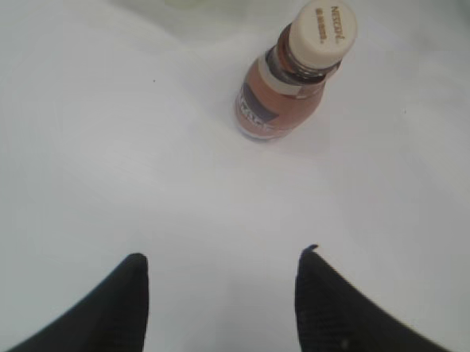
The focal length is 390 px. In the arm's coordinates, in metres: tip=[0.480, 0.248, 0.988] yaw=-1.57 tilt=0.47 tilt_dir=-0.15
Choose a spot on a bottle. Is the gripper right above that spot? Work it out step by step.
Bottle: at (281, 91)
Where the gripper would land: (199, 237)
Offset right in the picture ≈ 0.047 m
Offset up in the picture ≈ 0.098 m
Picture right, in the arm's axes = (cos(yaw), sin(yaw)) = (cos(-1.57), sin(-1.57)) = (0.001, -1.000)
Picture up, in the arm's axes = (-sin(yaw), cos(yaw)) = (1.000, 0.001)
Move = offset right * picture right + offset up * picture up = 0.047 * (0.001, -1.000) + 0.098 * (1.000, 0.001) = (0.098, -0.047) m
Goal = tip + move = (0.480, 0.248) + (0.098, -0.047) = (0.578, 0.201) m
Distance to move = sqrt(0.098^2 + (-0.047)^2) = 0.109 m
Lined up (within 0.02 m)? 0.109 >= 0.02, so no
